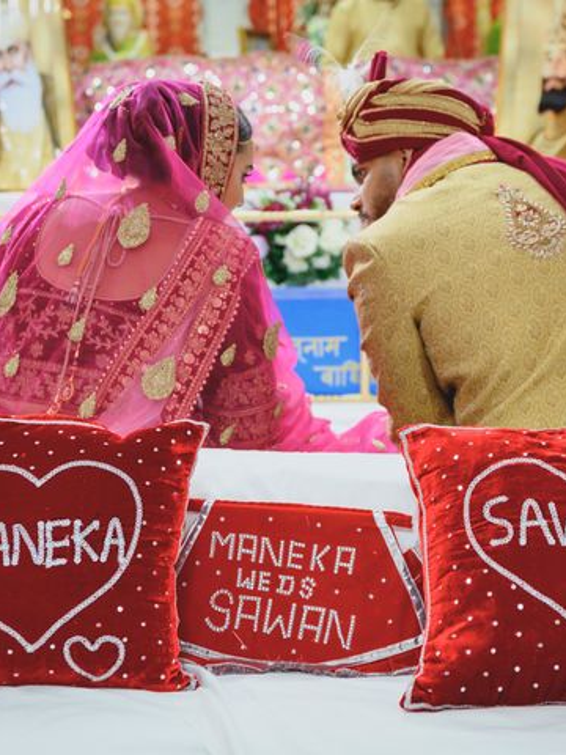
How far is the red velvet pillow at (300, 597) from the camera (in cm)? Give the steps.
Edge pixels: (177, 586), (422, 586)
Real span ≈ 36.6 cm
Span in the image = 422 - 177 = 245 px
Focal length ≈ 1100 px
Depth = focal length × real span / span in the image = 1100 × 36.6 / 245 = 164.3 cm
